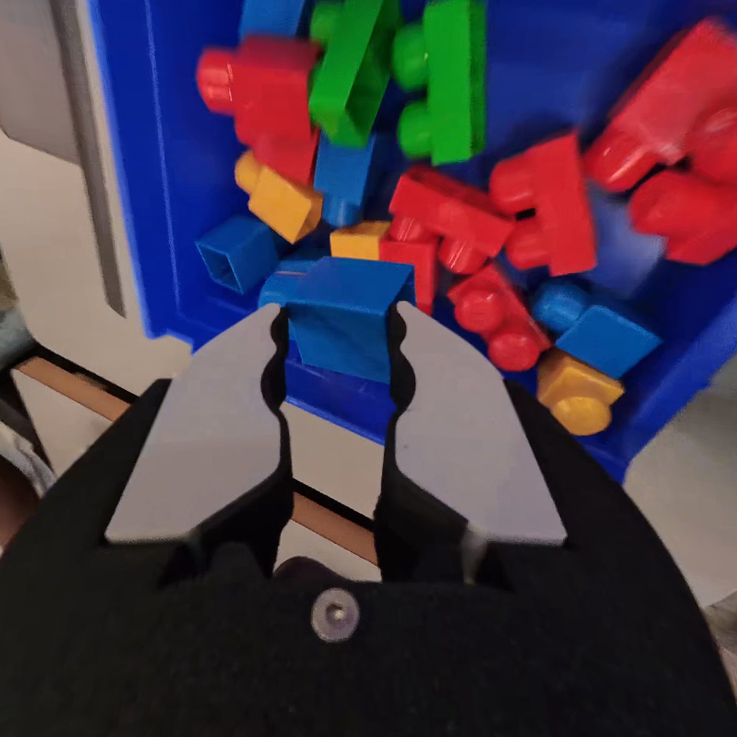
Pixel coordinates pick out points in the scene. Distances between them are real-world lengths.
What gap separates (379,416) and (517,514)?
0.165 m

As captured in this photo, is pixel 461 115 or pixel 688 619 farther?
pixel 461 115

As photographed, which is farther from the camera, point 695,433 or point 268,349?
point 695,433

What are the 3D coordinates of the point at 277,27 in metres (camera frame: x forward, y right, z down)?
(0.182, -0.046, -0.169)

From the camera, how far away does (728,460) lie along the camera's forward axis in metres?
0.272

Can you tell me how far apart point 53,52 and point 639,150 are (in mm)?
386

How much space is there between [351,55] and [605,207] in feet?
0.485

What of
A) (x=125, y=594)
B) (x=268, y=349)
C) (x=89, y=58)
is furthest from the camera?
(x=89, y=58)

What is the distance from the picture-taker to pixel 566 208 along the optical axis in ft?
0.617

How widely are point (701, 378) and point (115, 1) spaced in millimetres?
302

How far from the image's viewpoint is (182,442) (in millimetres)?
76

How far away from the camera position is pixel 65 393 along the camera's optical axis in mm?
499

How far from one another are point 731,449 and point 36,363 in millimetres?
731

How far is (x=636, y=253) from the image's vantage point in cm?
21.9

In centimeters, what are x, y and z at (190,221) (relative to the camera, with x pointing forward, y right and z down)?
(23.0, -10.9, -9.0)

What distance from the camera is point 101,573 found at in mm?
57

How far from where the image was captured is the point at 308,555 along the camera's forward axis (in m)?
0.491

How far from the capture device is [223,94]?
0.589 ft

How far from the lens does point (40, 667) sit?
1.88 inches

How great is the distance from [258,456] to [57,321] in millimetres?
530

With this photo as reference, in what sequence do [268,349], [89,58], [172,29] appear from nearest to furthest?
[268,349] < [172,29] < [89,58]

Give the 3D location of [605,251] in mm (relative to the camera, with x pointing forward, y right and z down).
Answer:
(223, 128, -65)

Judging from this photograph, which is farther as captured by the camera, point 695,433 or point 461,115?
point 695,433
